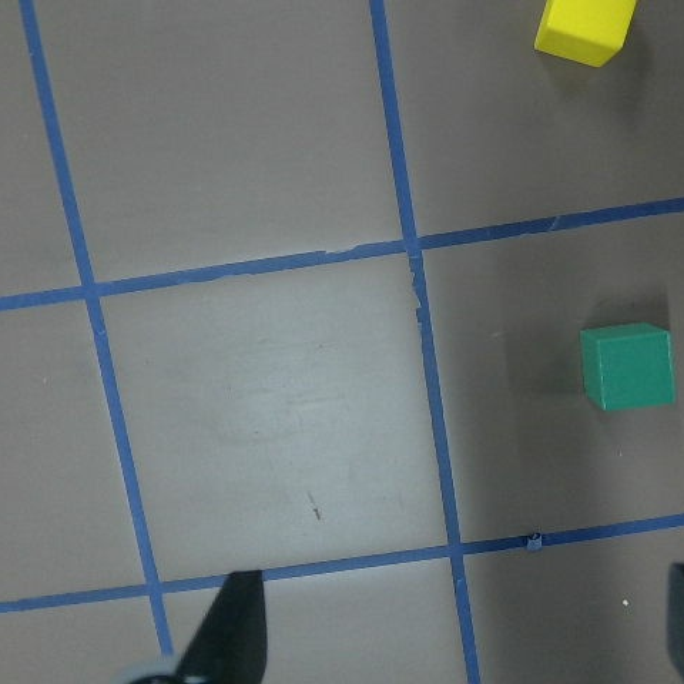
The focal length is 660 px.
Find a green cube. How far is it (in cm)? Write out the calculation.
Position in the image: (629, 374)
Edges: (583, 370), (672, 362)
Span in the image = sqrt((672 - 583)^2 + (370 - 362)^2) = 89 px
Physical span: about 6.2 cm
Depth = focal length * physical span / span in the image = 660 * 6.2 / 89 = 46.0 cm
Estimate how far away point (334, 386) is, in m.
0.494
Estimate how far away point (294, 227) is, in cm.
47.6
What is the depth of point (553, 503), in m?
0.508
